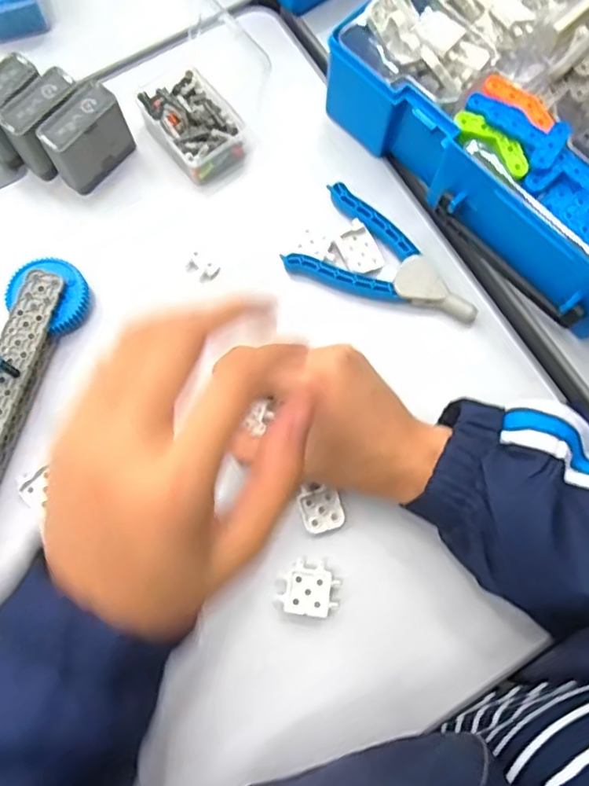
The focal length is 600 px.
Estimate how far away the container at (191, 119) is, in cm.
43.2
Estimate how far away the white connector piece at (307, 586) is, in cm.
36.2
